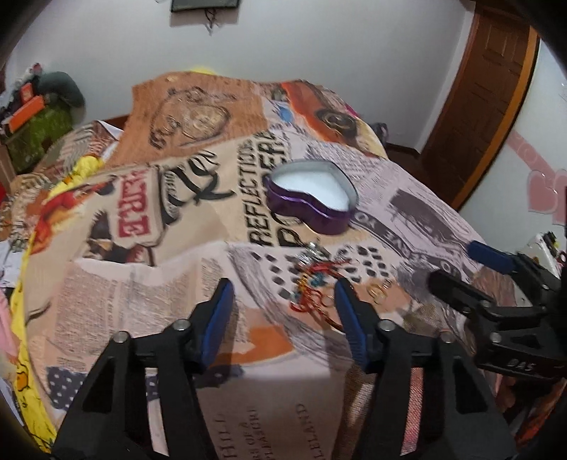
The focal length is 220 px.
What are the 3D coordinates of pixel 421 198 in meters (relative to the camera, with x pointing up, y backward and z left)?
(0.047, -0.296, -0.219)

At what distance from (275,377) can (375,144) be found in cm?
72.0

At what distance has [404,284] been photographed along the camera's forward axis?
183 mm

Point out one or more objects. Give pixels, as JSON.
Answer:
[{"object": "tangled red bracelet", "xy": [311, 290]}]

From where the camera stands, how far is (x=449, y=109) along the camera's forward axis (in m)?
1.328

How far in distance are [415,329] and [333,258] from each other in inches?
3.97

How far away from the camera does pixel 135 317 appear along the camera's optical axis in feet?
0.424

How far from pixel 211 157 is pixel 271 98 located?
1.613 feet

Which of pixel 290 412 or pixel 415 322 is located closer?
pixel 290 412

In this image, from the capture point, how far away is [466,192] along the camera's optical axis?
0.891 meters

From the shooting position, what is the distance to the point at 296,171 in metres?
0.248

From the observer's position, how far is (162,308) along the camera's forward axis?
0.468 feet

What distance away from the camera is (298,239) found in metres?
0.214

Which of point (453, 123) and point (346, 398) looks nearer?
point (346, 398)

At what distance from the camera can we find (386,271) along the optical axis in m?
0.195

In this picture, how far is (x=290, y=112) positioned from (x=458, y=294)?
63.8cm

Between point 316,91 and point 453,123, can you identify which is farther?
point 453,123

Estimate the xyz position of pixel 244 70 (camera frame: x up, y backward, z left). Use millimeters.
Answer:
(994, -1098, 252)
